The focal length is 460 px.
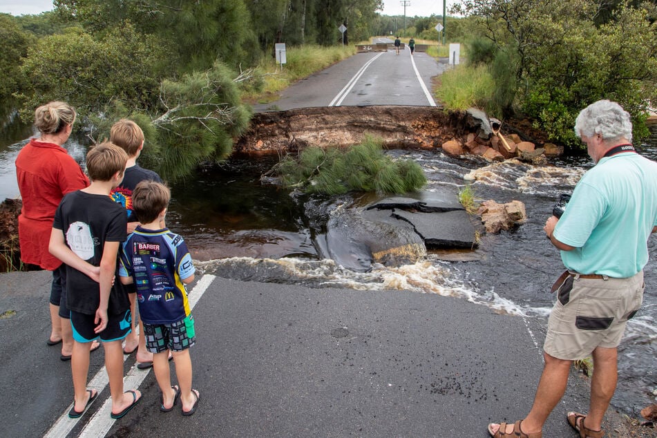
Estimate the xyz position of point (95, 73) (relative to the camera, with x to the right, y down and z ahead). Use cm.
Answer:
(-482, -301, 957)

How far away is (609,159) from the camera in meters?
2.62

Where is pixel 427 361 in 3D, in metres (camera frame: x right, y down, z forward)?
(0.79, 1.14, 3.71)

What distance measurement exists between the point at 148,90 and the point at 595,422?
10401 millimetres

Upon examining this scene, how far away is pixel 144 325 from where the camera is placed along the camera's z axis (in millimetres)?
3090

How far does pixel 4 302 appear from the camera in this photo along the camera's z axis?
4695mm

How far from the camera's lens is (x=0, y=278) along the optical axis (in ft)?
17.4

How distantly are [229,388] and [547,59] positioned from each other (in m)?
13.5

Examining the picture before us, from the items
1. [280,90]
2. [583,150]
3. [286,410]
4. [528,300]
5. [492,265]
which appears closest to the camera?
[286,410]

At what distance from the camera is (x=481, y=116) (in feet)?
44.4

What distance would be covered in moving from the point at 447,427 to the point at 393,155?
34.1 feet

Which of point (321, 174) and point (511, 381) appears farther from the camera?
point (321, 174)

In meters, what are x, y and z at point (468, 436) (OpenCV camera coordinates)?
(0.90, 1.39, 2.96)

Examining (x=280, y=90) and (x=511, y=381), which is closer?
(x=511, y=381)

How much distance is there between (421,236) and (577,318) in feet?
13.6

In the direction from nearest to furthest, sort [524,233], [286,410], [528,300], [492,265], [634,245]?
[634,245] → [286,410] → [528,300] → [492,265] → [524,233]

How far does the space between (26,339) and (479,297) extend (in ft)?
14.7

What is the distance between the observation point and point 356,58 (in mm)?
37375

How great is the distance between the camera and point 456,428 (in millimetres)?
3031

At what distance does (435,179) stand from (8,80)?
21.8 meters

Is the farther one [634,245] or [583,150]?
[583,150]

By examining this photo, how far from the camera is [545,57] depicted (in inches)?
531

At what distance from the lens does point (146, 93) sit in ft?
33.5
